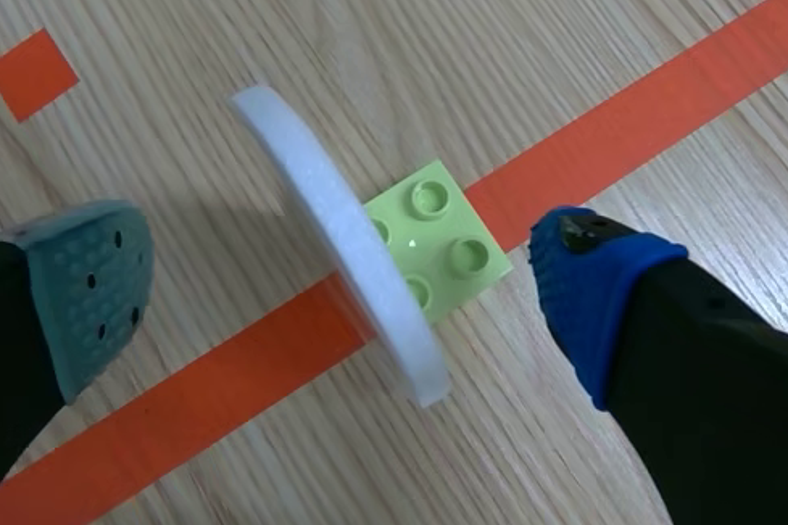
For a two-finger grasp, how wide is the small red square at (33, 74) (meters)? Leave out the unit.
0.02
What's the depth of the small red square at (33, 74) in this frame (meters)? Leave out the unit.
0.18
